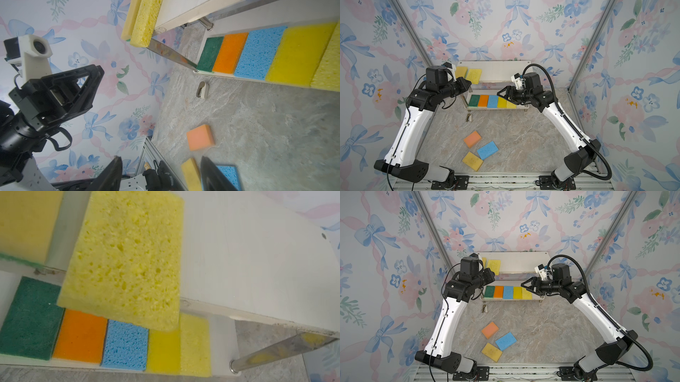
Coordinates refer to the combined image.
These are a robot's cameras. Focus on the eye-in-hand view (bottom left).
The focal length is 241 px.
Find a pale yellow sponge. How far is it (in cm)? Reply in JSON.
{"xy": [127, 245], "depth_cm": 17.6}
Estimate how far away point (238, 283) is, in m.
0.253
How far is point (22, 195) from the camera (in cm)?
14.2
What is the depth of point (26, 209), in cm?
14.0
